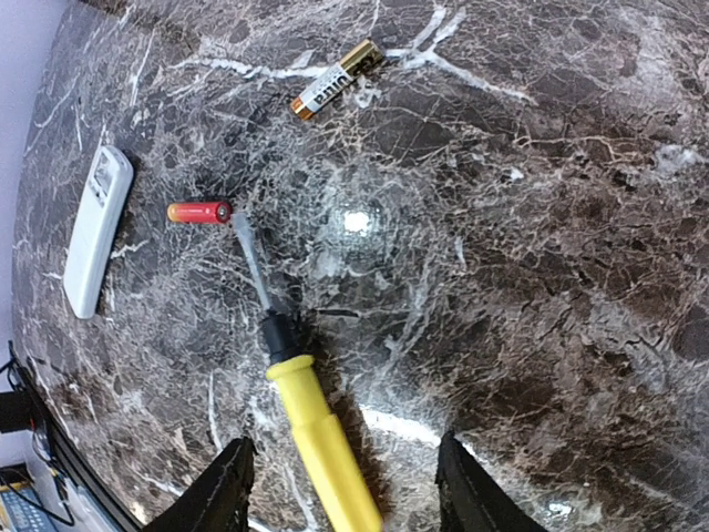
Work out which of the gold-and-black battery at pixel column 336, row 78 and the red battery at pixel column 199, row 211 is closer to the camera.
the gold-and-black battery
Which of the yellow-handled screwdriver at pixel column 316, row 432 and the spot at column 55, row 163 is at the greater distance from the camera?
the spot at column 55, row 163
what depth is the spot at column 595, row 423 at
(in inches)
around 3.8 in
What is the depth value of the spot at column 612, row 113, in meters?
around 0.094 m
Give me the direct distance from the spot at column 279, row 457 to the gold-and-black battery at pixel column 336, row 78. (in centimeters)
around 16.6 cm
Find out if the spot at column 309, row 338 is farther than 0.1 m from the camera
yep
